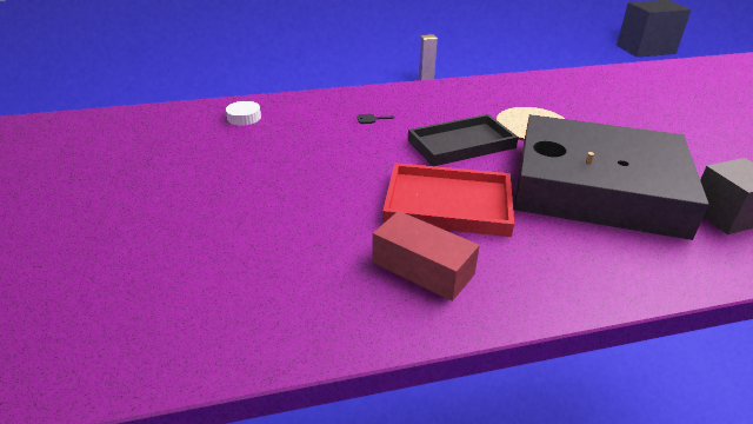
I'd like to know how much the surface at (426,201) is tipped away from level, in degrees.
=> 0 deg
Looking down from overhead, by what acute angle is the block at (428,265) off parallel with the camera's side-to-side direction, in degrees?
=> 35 deg
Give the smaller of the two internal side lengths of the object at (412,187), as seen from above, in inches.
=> 3.4 inches
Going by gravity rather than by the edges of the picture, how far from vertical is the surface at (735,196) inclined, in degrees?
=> 0 deg
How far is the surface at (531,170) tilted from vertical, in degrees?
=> 89 deg
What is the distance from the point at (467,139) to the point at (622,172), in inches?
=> 8.2 inches
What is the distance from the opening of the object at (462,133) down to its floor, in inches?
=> 0.5 inches
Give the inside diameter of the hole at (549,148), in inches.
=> 1.5 inches
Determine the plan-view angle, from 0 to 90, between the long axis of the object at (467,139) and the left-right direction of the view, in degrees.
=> 23 deg
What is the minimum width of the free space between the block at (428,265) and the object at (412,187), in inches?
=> 0.9 inches
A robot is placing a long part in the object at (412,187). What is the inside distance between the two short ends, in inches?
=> 4.9 inches
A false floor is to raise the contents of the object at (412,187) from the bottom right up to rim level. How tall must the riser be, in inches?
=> 0.5 inches
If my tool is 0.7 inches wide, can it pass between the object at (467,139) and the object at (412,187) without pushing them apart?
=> yes
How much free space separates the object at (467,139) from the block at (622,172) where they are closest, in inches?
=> 0.3 inches
